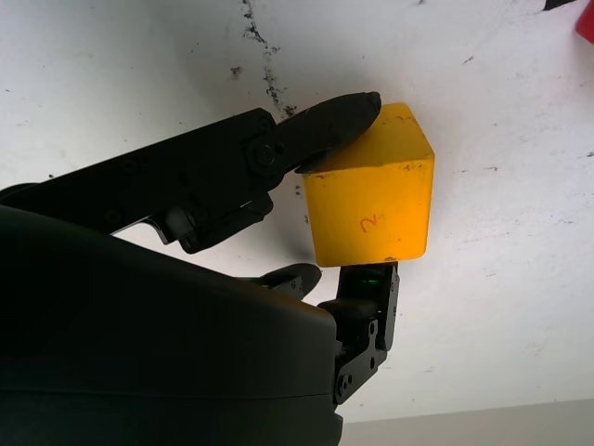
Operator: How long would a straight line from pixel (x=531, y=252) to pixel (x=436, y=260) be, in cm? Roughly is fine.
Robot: Best guess: 7 cm.
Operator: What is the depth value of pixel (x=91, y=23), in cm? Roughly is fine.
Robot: The camera is 13 cm from pixel (x=91, y=23).
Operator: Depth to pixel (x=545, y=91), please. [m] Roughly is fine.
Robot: The camera is 0.16 m from pixel (x=545, y=91).
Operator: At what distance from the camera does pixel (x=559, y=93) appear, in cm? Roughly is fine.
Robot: 16 cm from the camera.
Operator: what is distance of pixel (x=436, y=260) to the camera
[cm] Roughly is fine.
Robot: 26 cm.
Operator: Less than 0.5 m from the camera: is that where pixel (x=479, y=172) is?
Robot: Yes.
